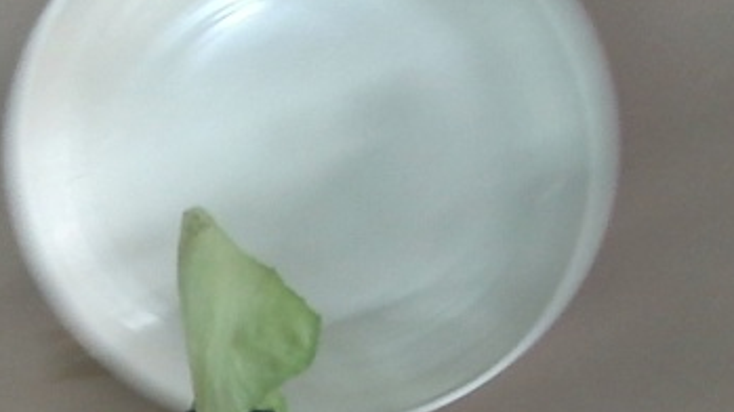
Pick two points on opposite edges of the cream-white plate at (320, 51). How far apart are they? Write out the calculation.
True size ≈ 20.6 cm
Opposite edges: (15, 82), (611, 205)
Apparent size = √((611 − 15)² + (205 − 82)²) = 609 px
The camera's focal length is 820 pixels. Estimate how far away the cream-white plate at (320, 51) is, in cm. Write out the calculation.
Distance = focal length × true size ÷ apparent size = 820 × 20.6 ÷ 609 = 27.7 cm
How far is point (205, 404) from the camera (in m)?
0.15
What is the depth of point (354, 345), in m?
0.31
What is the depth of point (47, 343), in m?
0.33
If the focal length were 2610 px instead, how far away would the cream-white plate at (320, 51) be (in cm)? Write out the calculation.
Distance = focal length × true size ÷ apparent size = 2610 × 20.6 ÷ 609 = 88.3 cm
